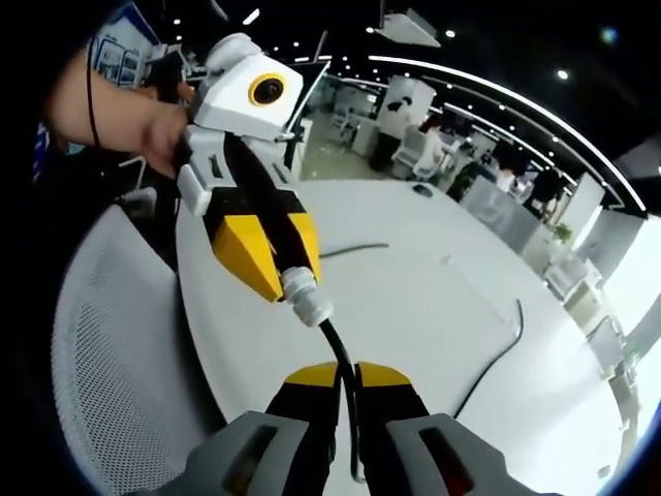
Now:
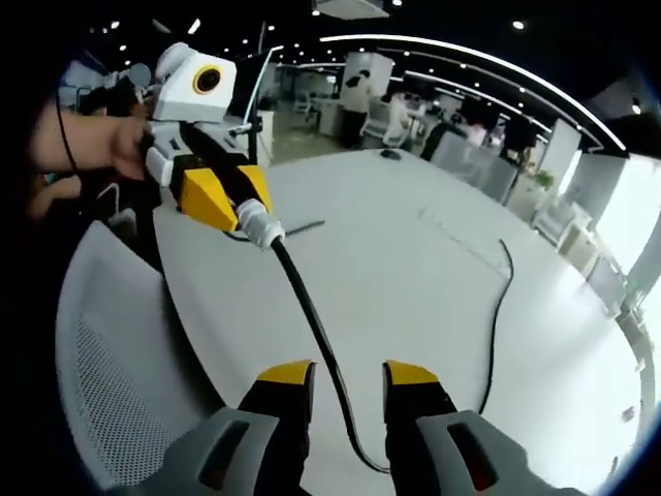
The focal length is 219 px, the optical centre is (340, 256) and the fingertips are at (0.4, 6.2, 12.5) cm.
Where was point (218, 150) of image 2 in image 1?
[267, 184]
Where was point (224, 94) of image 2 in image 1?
[283, 111]
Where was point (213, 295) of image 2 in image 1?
[228, 310]
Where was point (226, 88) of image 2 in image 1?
[287, 105]
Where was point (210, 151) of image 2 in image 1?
[257, 185]
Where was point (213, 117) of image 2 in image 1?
[265, 134]
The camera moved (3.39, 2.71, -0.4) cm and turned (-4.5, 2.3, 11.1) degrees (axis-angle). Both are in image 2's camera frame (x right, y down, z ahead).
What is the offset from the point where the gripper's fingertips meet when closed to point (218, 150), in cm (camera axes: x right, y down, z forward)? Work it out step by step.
In image 1: (267, 184)
Lens distortion: too large to triangulate
Depth ~ 13.8 cm
Right of the camera ~ -9.6 cm
Down from the camera ~ -8.4 cm
From the fingertips = (right, down, depth) - fingertips = (-9.6, -8.4, 13.8) - (0.4, 6.2, 12.5) = (-10.0, -14.6, 1.3) cm
Between the fingers? no
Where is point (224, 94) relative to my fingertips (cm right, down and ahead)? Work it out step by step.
In image 1: (283, 111)
Lens distortion: too large to triangulate
Depth ~ 13.6 cm
Right of the camera ~ -10.4 cm
Down from the camera ~ -14.7 cm
From the fingertips = (right, down, depth) - fingertips = (-10.4, -14.7, 13.6) - (0.4, 6.2, 12.5) = (-10.8, -20.9, 1.1) cm
Between the fingers? no
